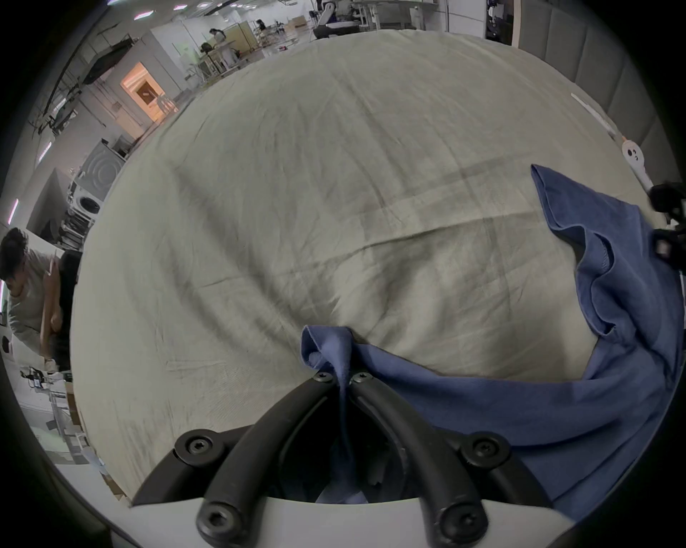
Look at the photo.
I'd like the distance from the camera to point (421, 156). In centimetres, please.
Around 9.9 cm
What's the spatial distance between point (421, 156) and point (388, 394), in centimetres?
Around 12.4 cm
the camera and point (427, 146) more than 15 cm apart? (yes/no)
No
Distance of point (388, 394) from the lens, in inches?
Around 2.9 in
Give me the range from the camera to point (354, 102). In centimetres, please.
Around 12.8 cm
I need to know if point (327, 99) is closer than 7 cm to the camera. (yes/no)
No
